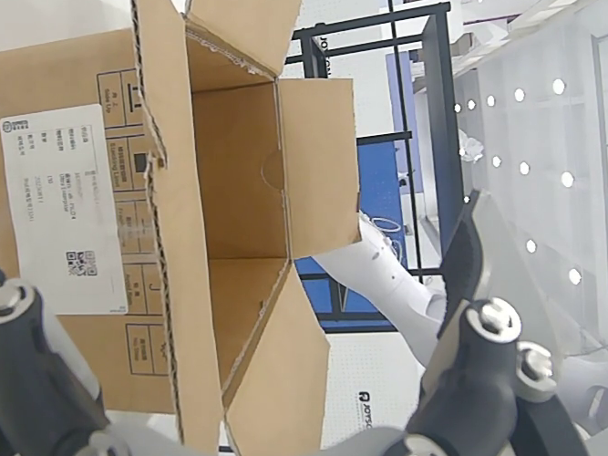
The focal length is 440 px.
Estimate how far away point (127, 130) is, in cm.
25.1
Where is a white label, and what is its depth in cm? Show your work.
Pixel: (52, 153)
Endpoints: (49, 111), (76, 314)
Size in pixels = sqrt((76 - 49)^2 + (314 - 111)^2) = 205 px
Actual size ≈ 12.7 cm
Depth = focal length * actual size / size in pixels = 440 * 12.7 / 205 = 27.3 cm
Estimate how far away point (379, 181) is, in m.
3.237
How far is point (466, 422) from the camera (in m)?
0.067
